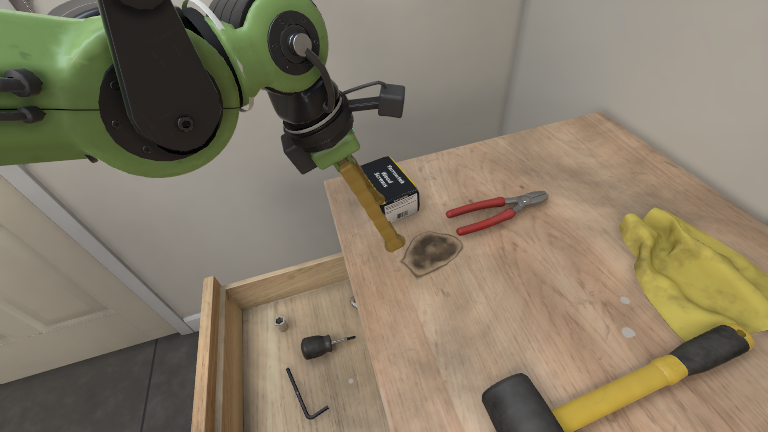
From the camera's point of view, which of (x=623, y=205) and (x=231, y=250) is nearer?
(x=623, y=205)

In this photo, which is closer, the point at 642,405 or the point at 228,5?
the point at 228,5

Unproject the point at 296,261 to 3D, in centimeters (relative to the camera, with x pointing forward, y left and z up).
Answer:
(135.9, 33.8, -17.6)

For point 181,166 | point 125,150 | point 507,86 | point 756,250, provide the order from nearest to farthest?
point 125,150 → point 181,166 → point 756,250 → point 507,86

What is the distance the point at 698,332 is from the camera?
0.424 m

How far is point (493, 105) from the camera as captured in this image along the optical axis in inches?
43.90

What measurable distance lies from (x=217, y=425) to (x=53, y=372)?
145.4cm

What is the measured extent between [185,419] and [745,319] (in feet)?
4.943

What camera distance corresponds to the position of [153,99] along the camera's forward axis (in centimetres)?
18.9

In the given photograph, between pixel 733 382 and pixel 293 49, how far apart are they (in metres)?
0.558

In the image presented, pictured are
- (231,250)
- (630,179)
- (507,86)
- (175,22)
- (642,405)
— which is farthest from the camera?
(231,250)

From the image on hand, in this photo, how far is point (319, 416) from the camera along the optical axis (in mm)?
544

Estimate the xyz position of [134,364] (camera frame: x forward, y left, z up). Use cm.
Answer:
(138.4, 98.1, -58.4)

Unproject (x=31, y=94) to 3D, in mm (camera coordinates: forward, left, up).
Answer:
(170, 170, 59)

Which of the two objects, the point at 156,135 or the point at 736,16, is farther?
the point at 736,16

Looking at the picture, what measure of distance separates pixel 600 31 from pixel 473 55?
1.082ft

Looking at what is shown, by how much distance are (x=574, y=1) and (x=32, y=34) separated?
35.94 inches

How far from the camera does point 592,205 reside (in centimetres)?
58.2

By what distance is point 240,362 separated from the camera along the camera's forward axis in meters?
0.603

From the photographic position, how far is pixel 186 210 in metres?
1.060

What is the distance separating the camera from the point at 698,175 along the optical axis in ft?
1.994

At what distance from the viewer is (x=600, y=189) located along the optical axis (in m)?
0.606

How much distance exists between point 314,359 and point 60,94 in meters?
0.528
